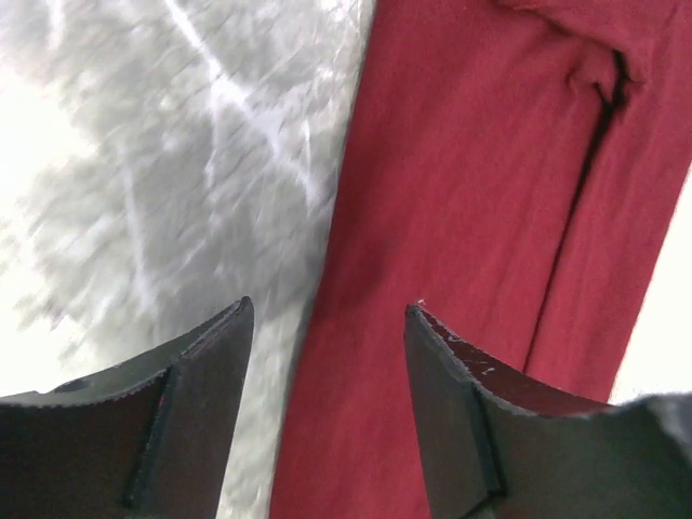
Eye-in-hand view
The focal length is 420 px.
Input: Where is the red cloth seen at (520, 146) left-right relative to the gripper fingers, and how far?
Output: 8.4 cm right.
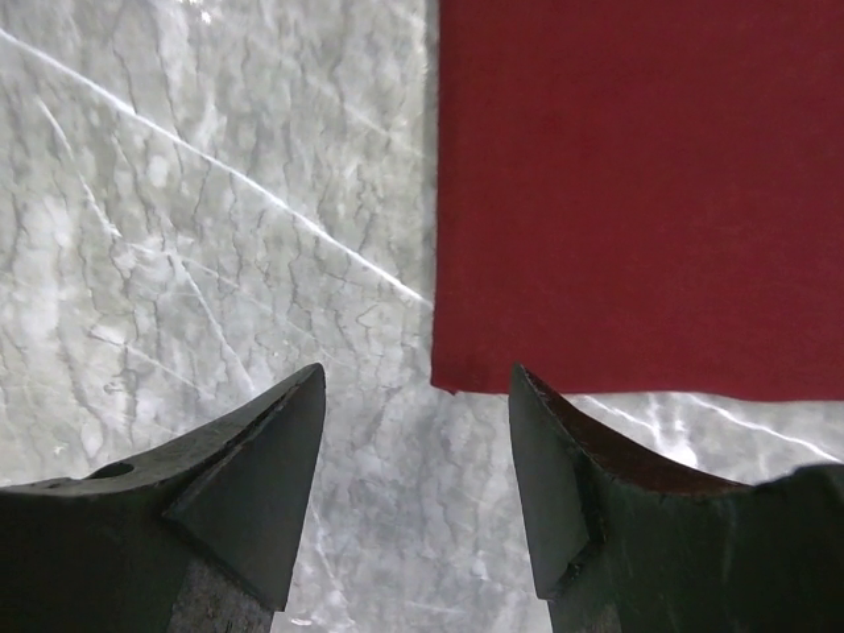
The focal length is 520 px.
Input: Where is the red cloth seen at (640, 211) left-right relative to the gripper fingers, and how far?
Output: 7.8 cm right.
